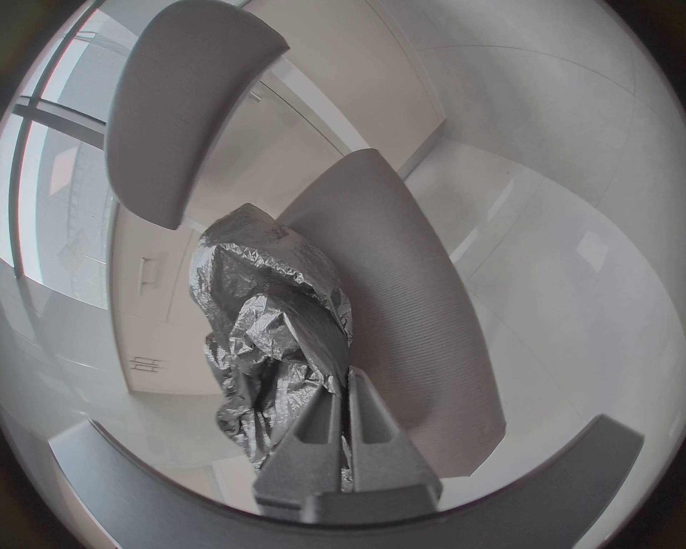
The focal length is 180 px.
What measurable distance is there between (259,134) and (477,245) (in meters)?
0.657

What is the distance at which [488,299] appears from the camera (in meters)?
0.421

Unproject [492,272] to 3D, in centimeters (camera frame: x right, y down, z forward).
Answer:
(41.9, -0.5, 43.0)

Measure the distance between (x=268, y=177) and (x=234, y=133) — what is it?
0.463 feet

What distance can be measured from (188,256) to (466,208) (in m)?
0.879

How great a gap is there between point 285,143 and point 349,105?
20.3 cm

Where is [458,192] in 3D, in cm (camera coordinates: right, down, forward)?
(40.3, -28.6, 54.6)

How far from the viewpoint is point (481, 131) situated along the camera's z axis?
0.440 m

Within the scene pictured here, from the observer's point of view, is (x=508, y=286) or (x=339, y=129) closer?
(x=339, y=129)

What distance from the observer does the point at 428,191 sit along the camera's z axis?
62.2 cm

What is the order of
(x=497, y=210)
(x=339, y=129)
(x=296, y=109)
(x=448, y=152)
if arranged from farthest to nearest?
(x=448, y=152) → (x=497, y=210) → (x=296, y=109) → (x=339, y=129)

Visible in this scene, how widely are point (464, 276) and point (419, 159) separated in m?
0.510

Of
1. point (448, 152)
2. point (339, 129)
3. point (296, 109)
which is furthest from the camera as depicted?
point (448, 152)

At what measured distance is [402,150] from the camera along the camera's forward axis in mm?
546

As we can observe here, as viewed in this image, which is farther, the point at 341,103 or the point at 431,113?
the point at 431,113

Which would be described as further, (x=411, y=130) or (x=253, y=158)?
(x=411, y=130)

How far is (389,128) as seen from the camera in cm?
47.4

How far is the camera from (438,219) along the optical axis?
57.3cm

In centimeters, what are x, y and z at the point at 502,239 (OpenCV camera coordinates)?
(46.6, -10.2, 42.8)

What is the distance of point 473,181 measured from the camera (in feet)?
1.692

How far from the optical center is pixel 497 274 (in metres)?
0.420

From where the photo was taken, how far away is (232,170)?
375 millimetres

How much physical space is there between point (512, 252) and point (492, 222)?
4.35 inches
